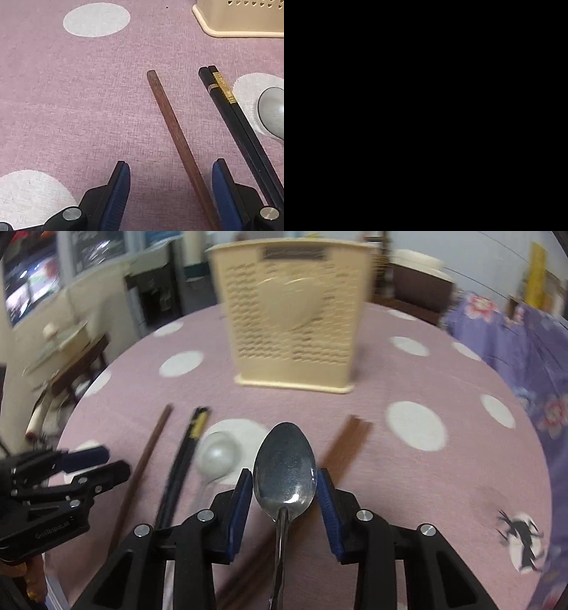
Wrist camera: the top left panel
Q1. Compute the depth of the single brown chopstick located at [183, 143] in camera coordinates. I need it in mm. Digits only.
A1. 156

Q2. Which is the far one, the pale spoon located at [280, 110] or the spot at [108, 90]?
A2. spot at [108, 90]

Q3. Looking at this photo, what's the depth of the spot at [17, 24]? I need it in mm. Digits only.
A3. 244

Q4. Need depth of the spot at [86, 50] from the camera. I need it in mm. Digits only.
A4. 214

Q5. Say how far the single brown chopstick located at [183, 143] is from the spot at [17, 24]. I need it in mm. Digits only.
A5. 221

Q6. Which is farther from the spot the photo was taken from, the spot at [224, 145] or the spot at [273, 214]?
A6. spot at [224, 145]

